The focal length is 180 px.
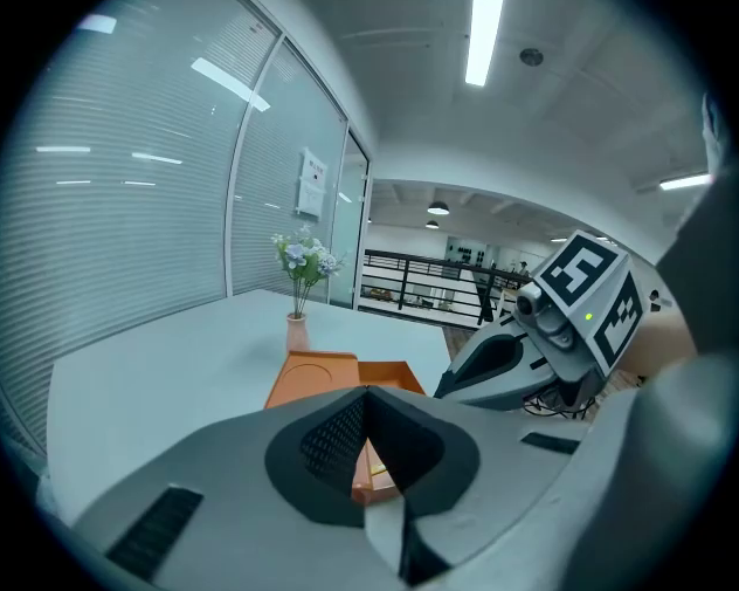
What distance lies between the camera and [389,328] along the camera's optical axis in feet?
2.23

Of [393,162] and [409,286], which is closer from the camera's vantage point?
[393,162]

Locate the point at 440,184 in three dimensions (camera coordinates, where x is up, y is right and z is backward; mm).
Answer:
(1773, 1119, -2428)

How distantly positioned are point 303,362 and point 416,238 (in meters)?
4.19

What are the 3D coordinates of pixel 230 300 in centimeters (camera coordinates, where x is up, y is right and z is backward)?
(-2.2, -68.1, -74.2)

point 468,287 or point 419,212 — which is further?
point 419,212

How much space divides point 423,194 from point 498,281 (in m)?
2.58

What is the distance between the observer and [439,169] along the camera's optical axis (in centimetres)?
233.4

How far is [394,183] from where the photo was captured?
2.69 metres

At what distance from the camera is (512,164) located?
6.455 ft

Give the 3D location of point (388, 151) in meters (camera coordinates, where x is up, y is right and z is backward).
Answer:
(2.403, 0.314, -2.460)

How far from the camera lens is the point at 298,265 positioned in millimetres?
347

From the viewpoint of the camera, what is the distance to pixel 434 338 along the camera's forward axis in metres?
0.63

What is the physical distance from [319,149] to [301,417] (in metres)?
1.79

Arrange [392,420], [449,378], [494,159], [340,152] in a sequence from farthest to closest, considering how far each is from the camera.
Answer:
[494,159], [340,152], [449,378], [392,420]

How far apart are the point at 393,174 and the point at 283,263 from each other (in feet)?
9.68

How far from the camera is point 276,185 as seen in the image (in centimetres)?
94.3

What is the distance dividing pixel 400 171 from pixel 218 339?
3.13 m

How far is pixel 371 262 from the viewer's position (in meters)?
3.50

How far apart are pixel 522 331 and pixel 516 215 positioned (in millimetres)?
5029

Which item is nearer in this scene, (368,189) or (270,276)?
(270,276)

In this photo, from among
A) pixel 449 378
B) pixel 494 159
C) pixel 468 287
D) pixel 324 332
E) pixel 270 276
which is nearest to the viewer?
pixel 449 378

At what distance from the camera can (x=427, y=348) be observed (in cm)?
56.1
